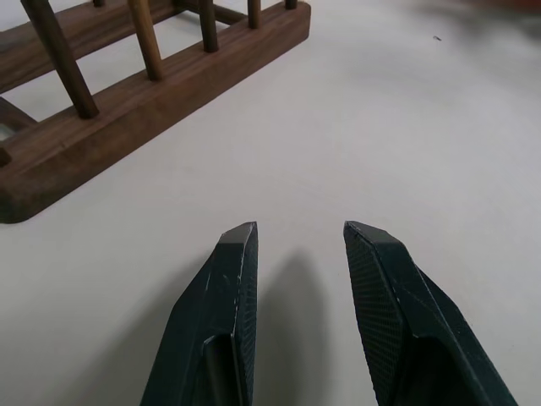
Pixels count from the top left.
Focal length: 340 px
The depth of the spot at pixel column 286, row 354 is 9.9 cm.
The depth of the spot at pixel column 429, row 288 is 6.7 cm.
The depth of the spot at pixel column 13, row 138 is 13.5 cm.
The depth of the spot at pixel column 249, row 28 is 20.6 cm.
